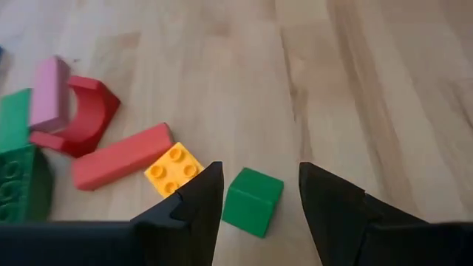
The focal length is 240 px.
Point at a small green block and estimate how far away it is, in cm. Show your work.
Pixel: (255, 189)
Edge pixels: (240, 228), (261, 174)
Apparent size = √((261 − 240)² + (228 − 174)²) = 58 px
Physical size ≈ 3.8 cm
Depth = focal length × physical size ÷ apparent size = 240 × 3.8 ÷ 58 = 15.7 cm
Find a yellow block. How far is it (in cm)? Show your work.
Pixel: (176, 167)
Edge pixels: (155, 187), (191, 154)
Apparent size = √((191 − 155)² + (187 − 154)²) = 49 px
Physical size ≈ 3.2 cm
Depth = focal length × physical size ÷ apparent size = 240 × 3.2 ÷ 49 = 15.7 cm
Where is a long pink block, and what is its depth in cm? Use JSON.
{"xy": [49, 98], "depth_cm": 20.5}
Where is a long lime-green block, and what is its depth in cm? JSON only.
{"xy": [15, 102], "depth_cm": 20.8}
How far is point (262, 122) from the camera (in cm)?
18.9
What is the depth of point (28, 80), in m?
0.239
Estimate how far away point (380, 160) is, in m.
0.166
